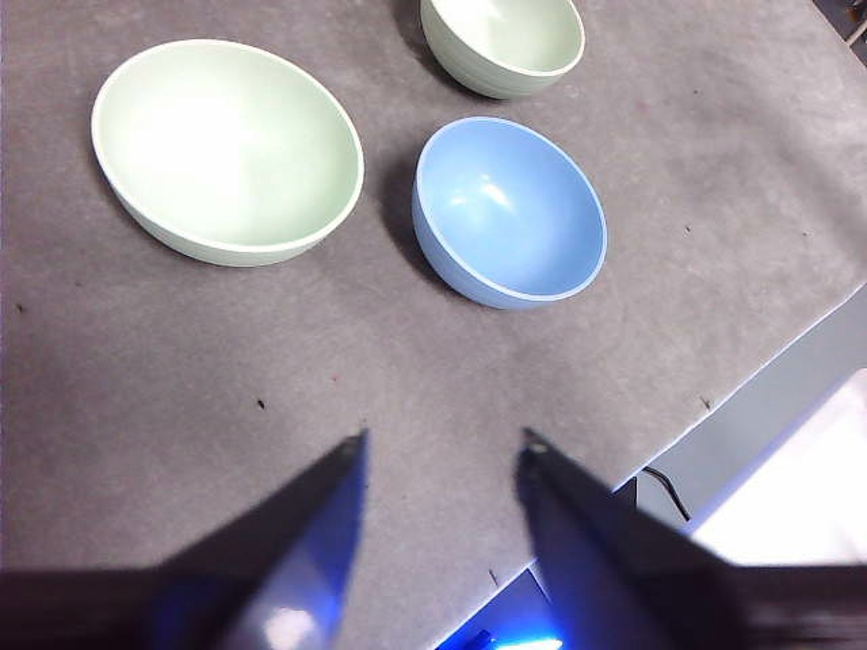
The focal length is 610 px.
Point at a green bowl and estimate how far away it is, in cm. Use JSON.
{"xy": [228, 150], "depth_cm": 38.3}
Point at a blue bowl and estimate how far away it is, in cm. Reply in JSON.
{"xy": [511, 209], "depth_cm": 45.0}
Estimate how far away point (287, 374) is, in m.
0.347
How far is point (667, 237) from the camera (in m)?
0.527
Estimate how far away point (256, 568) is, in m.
0.069
